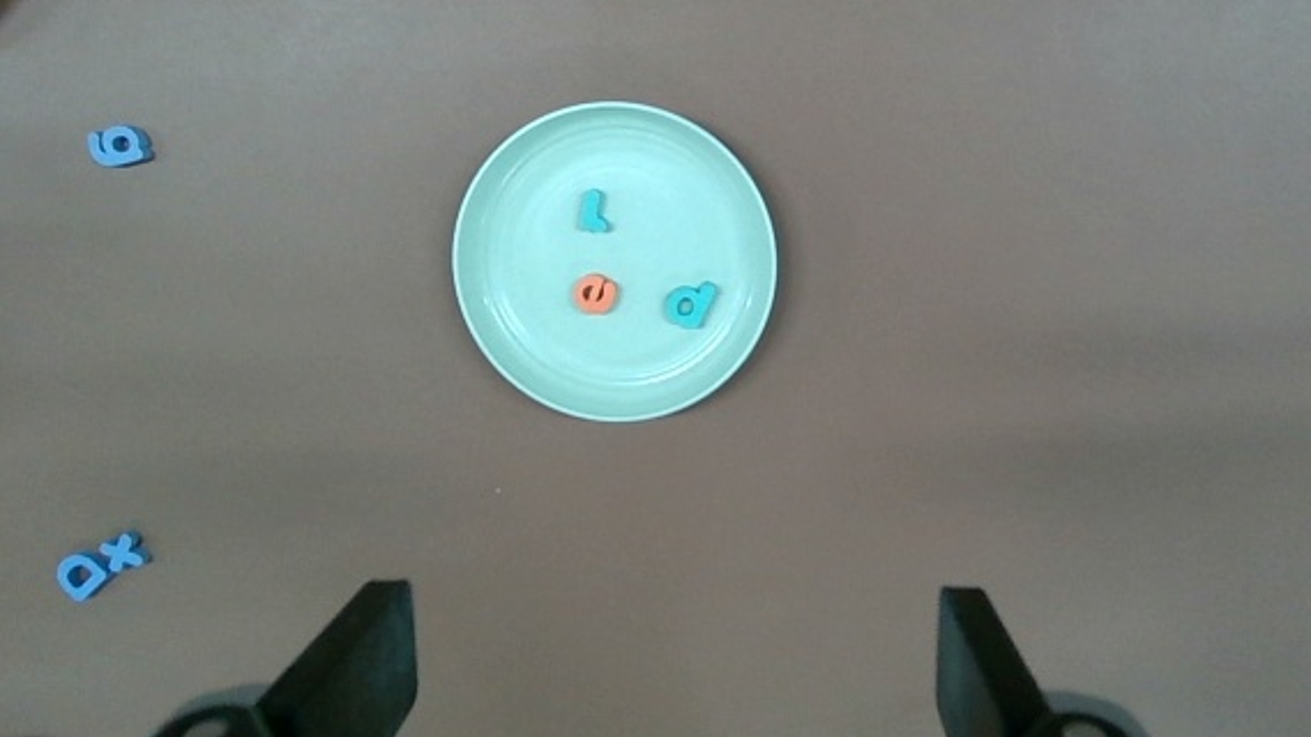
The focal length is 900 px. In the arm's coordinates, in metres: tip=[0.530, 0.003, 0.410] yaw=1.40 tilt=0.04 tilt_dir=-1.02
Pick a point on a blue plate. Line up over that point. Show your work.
Blue plate: pixel (623, 192)
Where the gripper would land: (740, 285)
Gap right in the picture ~ -0.072 m
Gap up in the picture ~ 0.059 m
Picture right, in the arm's axes = (cos(yaw), sin(yaw)) = (cos(1.40), sin(1.40)) = (0.170, 0.985)
Picture up, in the arm's axes = (-sin(yaw), cos(yaw)) = (-0.985, 0.170)
Move = gap right * picture right + gap up * picture up = -0.072 * (0.170, 0.985) + 0.059 * (-0.985, 0.170) = (-0.070, -0.061) m
Goal = tip + move = (0.530, 0.003) + (-0.070, -0.061) = (0.460, -0.058) m
Length of the move = sqrt((-0.070)**2 + (-0.061)**2) = 0.093 m
Lined up already (within 0.02 m)? 0.093 >= 0.02, so no
